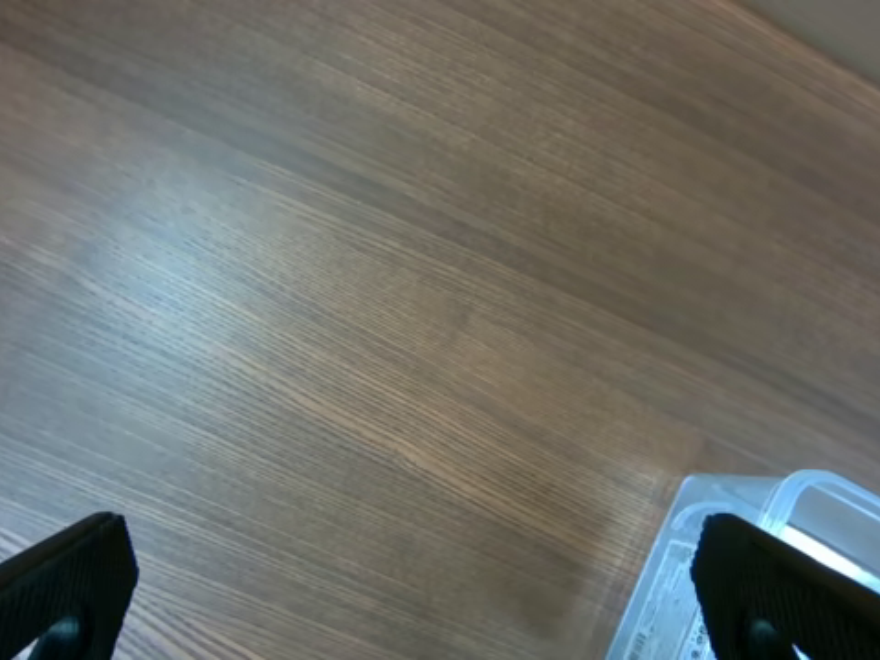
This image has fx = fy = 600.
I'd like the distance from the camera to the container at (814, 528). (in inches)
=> It's roughly 14.3 in from the lens.
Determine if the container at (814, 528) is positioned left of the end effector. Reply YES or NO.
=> NO
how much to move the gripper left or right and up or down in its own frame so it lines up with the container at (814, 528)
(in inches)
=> The gripper should go 9.6 in to the right and 7.7 in down.
